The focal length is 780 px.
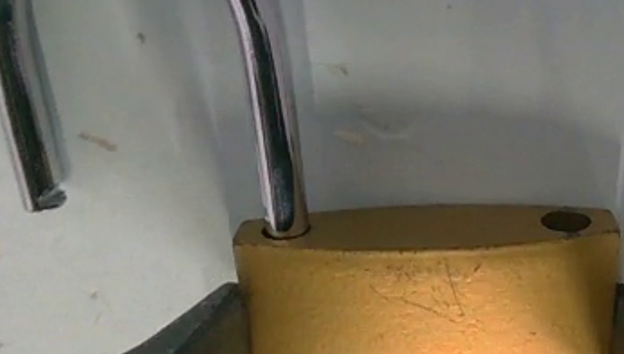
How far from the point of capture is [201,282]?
0.162 meters

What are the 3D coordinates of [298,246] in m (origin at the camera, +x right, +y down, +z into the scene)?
(-0.002, 0.012, 0.134)

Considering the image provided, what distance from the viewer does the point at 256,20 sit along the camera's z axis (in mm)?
131

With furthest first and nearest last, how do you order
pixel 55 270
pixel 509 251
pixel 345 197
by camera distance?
pixel 55 270, pixel 345 197, pixel 509 251

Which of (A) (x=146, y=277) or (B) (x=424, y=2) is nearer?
(B) (x=424, y=2)

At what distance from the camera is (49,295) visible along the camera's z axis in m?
0.172

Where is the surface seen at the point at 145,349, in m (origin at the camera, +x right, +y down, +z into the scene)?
(-0.023, 0.024, 0.111)

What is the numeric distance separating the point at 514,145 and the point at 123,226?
0.078 meters

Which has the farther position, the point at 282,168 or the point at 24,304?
the point at 24,304

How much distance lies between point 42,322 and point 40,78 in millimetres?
56

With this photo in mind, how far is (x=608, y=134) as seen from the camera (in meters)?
0.129

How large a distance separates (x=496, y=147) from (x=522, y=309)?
29 mm

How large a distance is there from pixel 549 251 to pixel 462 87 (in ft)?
0.104

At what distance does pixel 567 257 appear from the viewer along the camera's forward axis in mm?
125

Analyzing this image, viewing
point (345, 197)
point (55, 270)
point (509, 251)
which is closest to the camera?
point (509, 251)

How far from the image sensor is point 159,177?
154 mm

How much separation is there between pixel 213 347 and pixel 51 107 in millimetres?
61

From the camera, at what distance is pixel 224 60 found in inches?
5.53

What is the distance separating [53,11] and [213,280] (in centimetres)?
5.8

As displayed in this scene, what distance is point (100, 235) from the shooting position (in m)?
0.162

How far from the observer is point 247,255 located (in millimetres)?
139

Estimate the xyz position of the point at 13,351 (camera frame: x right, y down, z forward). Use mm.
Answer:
(-65, 39, 181)

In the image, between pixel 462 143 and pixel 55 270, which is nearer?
pixel 462 143
